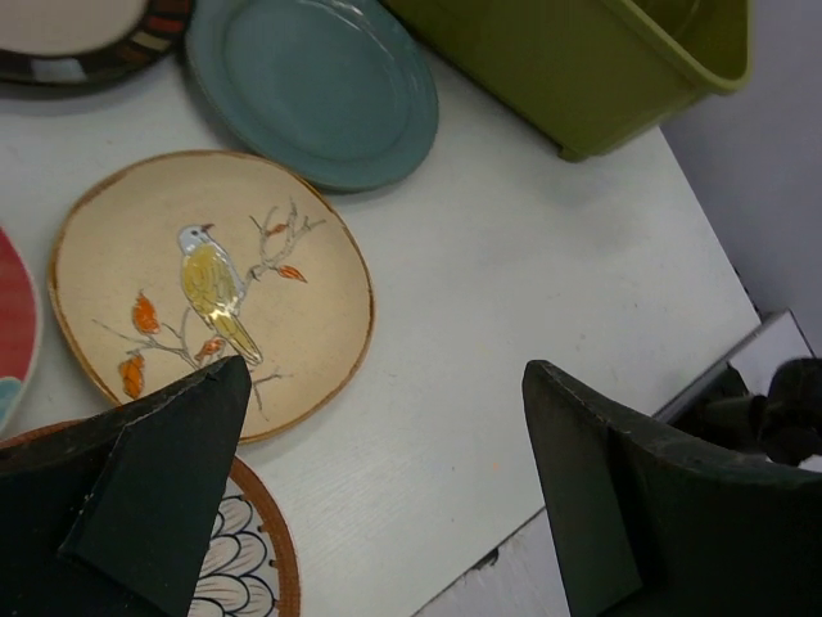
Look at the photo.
Prompt: Need the left-right offset of the tan bird plate located at x=195, y=257 wrt the fingertips.
Response: 13.3 cm to the left.

Prompt: How far apart sideways are the gripper tips and the plain teal plate located at x=321, y=82, and in what direction?
Response: 6.5 cm to the left.

Prompt: The olive-green rectangular plastic bin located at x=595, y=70 is on the left or the right of the end effector?
Response: Right.

Prompt: How far past the fingertips, in the pointing direction, is the tan bird plate located at x=195, y=257?
Response: ~15.9 cm.

